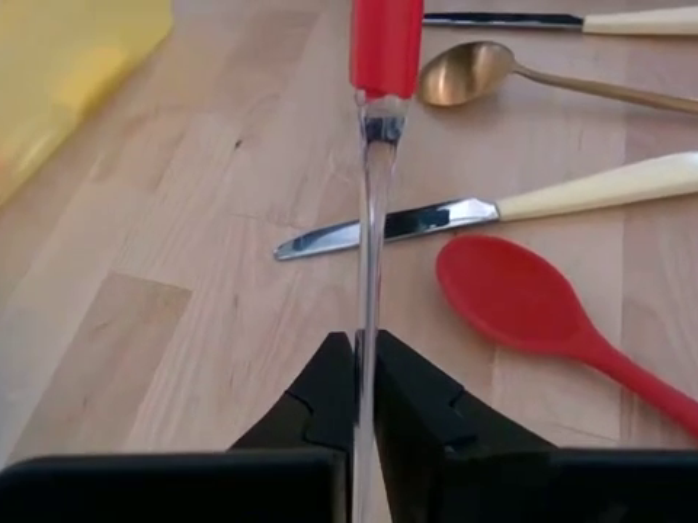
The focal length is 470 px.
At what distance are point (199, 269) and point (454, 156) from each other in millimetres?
142

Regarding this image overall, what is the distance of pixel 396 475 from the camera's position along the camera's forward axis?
0.261 ft

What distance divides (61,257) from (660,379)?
278mm

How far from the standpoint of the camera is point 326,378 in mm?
80

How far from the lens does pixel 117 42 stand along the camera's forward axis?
0.306m

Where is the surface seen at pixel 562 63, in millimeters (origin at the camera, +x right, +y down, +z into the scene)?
(120, -113, 278)

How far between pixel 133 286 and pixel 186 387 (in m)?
0.061

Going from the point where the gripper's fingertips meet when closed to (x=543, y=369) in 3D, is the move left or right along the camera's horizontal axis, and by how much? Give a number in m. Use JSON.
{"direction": "right", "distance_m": 0.076}

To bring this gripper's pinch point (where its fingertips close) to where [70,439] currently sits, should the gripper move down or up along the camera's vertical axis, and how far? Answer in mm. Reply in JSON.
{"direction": "down", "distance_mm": 55}

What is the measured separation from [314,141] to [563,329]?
156 millimetres

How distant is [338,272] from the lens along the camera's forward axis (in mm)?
221

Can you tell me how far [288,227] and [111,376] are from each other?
108 mm

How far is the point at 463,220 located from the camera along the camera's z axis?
0.226m

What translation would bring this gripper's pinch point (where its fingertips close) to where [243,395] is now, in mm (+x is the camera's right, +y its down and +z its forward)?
(-45, 36, 84)

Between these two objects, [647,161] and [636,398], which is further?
[647,161]

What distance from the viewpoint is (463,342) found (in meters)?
0.201

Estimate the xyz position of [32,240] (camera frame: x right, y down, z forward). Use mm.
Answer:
(-172, -12, 242)

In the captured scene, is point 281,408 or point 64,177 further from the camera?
point 64,177

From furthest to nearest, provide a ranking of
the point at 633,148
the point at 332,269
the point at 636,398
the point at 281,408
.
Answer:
the point at 633,148
the point at 332,269
the point at 636,398
the point at 281,408

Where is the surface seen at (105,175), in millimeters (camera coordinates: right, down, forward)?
(-141, -50, 261)

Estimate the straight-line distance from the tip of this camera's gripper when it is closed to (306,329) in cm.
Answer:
10.0

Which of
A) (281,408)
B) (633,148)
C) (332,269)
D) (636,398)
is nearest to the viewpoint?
(281,408)

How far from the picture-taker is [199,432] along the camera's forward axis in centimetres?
18.8

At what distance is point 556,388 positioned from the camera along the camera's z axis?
0.190 metres

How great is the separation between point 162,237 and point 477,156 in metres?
0.168

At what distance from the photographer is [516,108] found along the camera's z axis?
0.264 m

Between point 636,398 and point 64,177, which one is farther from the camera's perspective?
point 64,177
